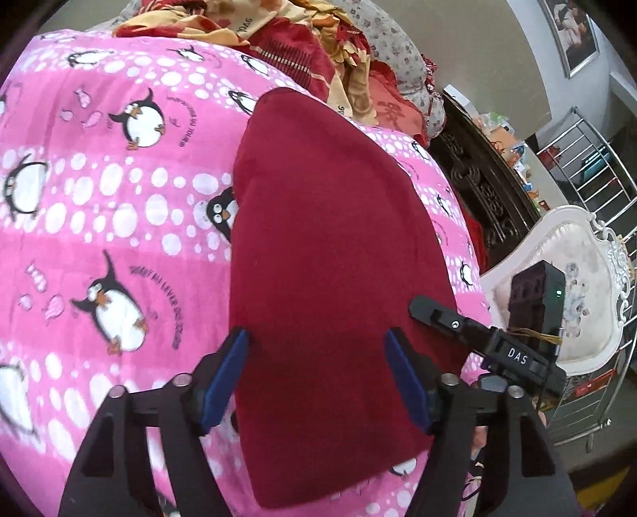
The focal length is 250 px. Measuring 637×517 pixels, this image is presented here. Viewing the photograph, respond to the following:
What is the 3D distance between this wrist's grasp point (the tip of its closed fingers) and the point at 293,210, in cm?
6.7

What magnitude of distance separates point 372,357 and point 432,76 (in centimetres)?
114.8

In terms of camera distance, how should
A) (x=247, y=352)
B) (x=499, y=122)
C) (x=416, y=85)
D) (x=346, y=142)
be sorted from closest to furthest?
(x=247, y=352)
(x=346, y=142)
(x=416, y=85)
(x=499, y=122)

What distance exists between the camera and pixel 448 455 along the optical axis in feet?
0.132

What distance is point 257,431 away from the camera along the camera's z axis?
0.107 meters

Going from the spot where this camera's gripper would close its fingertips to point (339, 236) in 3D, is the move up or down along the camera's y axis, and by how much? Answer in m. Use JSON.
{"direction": "up", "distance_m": 0.051}

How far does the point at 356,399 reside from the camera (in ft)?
0.385

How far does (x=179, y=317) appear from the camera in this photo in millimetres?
126

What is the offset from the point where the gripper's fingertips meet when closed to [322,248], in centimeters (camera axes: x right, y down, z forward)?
(0.2, -4.5, 0.0)

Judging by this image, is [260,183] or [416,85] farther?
[416,85]

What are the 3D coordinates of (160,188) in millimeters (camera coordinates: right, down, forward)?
(-106, -53, 133)

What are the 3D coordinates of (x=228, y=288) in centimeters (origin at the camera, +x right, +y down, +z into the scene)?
(-5.8, 1.4, 15.0)

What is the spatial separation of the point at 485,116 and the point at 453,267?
1.460 meters

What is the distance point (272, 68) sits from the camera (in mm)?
281

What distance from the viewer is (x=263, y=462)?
4.01 inches

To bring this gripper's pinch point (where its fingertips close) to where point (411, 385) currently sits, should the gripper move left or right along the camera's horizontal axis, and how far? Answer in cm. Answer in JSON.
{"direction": "right", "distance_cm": 3.3}

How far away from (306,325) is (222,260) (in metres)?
0.072

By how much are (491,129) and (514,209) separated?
0.681 meters

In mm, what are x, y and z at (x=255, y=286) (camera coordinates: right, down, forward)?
(-33, 10, 126)

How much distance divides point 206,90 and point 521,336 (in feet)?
1.174

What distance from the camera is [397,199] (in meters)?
0.160

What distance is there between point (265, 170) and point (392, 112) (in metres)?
0.752

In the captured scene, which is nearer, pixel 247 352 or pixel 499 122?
pixel 247 352

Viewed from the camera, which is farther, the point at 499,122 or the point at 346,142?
the point at 499,122

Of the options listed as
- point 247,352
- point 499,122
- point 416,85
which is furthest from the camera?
point 499,122

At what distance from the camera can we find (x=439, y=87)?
0.991 m

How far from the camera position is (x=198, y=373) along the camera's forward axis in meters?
0.073
